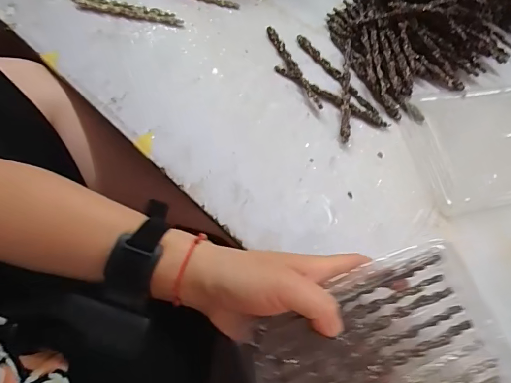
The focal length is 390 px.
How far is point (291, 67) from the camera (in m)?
0.483
